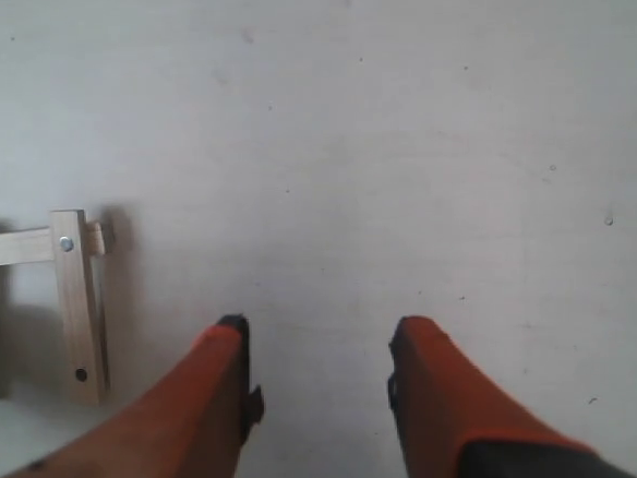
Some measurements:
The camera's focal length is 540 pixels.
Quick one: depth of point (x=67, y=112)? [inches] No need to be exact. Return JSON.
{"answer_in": 12}
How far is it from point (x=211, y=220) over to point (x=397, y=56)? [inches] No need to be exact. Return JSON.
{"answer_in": 5}
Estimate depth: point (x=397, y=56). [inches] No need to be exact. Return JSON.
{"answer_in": 11}
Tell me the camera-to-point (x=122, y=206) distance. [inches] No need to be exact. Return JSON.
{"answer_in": 12}
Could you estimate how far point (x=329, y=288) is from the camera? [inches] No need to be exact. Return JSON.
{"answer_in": 12}
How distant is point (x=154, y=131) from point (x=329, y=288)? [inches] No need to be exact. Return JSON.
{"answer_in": 5}
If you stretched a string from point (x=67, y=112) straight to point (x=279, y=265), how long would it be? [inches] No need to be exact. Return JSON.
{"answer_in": 6}
